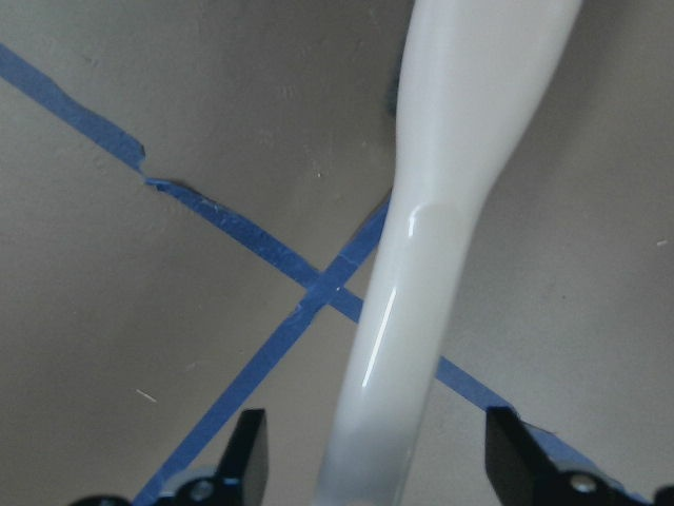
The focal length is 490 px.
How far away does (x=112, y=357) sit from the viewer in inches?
8.14

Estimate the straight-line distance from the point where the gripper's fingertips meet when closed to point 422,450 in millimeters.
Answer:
78

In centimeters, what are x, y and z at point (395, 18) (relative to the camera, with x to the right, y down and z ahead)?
(1.7, -7.7, 16.1)

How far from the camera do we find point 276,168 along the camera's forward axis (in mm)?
179

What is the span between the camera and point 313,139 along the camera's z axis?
175 mm

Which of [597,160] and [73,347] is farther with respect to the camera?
[73,347]

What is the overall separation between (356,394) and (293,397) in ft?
0.274

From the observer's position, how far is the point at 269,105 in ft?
0.562

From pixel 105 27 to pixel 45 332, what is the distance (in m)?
0.124

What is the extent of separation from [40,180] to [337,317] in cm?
12.4

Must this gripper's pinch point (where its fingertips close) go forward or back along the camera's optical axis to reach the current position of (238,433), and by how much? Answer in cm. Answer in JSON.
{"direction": "back", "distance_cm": 2.5}

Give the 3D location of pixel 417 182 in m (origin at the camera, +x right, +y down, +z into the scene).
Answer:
(0.020, -0.018, 0.129)

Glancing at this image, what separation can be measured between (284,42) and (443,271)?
0.094 m

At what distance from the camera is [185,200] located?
0.183 m

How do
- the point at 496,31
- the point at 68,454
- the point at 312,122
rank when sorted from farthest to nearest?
the point at 68,454 → the point at 312,122 → the point at 496,31

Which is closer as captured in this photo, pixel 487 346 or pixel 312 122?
pixel 312 122

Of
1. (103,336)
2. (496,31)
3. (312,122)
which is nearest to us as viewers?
(496,31)

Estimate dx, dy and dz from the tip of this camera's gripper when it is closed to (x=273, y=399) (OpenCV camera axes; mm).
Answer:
(-42, 6, 55)

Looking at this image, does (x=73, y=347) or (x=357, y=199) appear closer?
(x=357, y=199)

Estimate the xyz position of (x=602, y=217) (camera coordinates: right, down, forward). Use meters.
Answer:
(0.099, -0.012, 0.186)

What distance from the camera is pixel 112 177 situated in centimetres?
18.0

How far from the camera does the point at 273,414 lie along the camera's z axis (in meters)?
0.217

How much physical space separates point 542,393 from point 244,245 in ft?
0.475

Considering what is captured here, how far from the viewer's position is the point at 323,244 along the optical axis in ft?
0.621

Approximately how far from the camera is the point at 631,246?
0.625ft

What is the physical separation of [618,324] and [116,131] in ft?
0.694

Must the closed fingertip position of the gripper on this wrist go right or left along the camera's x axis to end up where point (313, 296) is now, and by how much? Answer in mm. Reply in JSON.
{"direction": "left", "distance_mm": 23}
